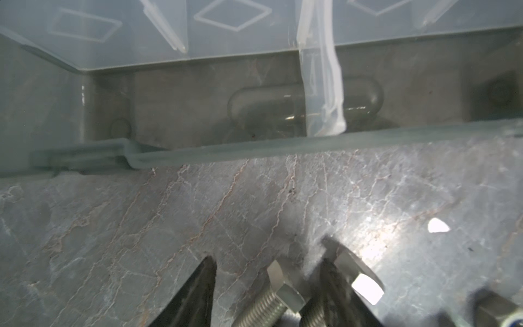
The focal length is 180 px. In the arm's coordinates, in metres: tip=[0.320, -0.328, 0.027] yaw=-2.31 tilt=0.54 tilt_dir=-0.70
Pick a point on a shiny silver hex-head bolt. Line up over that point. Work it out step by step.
Shiny silver hex-head bolt: at (273, 296)
Spot straight below the gripper: (266, 253)
Gap right in the picture: about 0.004 m
Gap up in the picture: about -0.014 m
Picture right, in the arm's axes = (cos(yaw), sin(yaw)) = (cos(-2.31), sin(-2.31)) = (-0.674, -0.739)
Picture up, in the arm's axes = (-sin(yaw), cos(yaw)) = (0.739, -0.674)
Move = gap right * picture right + gap up * picture up = 0.004 * (-0.674, -0.739) + (-0.014) * (0.739, -0.674) = (-0.013, 0.006) m
Target = tip + move = (0.320, -0.328) + (-0.013, 0.006) = (0.307, -0.322) m
Length of the move = sqrt((-0.013)^2 + 0.006^2) = 0.014 m
Lined up before the move (within 0.02 m)? 0.014 < 0.02, so yes
